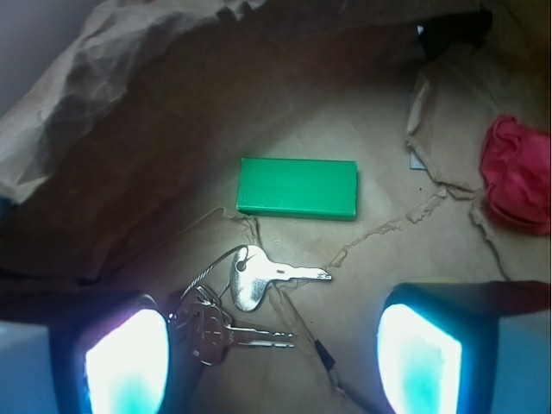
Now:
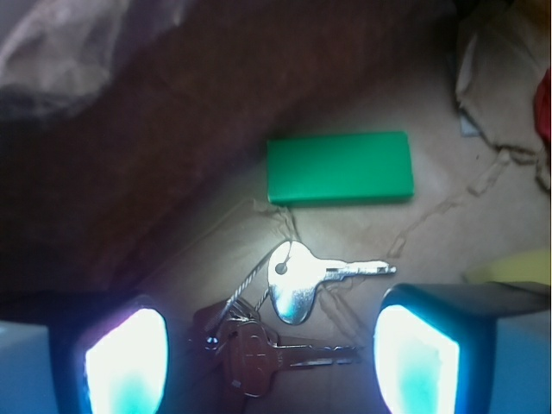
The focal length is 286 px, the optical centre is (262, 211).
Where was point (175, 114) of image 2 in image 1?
[164, 133]
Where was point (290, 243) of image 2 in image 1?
[252, 245]
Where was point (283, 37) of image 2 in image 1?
[260, 75]
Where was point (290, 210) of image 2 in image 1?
[255, 217]
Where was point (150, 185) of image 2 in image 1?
[141, 187]
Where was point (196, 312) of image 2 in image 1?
[170, 293]
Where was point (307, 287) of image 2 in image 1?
[260, 283]
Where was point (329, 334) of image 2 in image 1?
[272, 322]
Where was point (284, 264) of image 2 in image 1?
[244, 263]
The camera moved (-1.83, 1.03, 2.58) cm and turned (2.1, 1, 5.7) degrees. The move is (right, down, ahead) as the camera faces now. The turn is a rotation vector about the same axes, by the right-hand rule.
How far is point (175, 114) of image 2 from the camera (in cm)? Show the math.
Match in image 1: (164, 133)
Lens distortion: small
Without the rotation = (164, 133) rotated by (-2.1, -1, -5.7) degrees = (153, 154)
Shift in y = 154 - 114 = 40 px
Pixels from centre = 154 - 211 = -57 px
Depth = (focal length * move down - pixels from centre * move ahead) / shift = (286 * 1.03 - (-57) * 2.58) / 40 = (294.58 - (-147.06)) / 40 = 441.64 / 40 = 11.0 cm
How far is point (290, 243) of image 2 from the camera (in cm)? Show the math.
Match in image 1: (252, 245)
Lens distortion: small
Without the rotation = (252, 245) rotated by (-2.1, -1, -5.7) degrees = (251, 257)
Shift in x = 251 - 290 = -39 px
Pixels from centre = 251 - 262 = -11 px
Depth = (focal length * move right - pixels from centre * move ahead) / shift = (286 * (-1.83) - (-11) * 2.58) / (-39) = (-523.38 - (-28.38)) / (-39) = -495 / (-39) = 12.7 cm
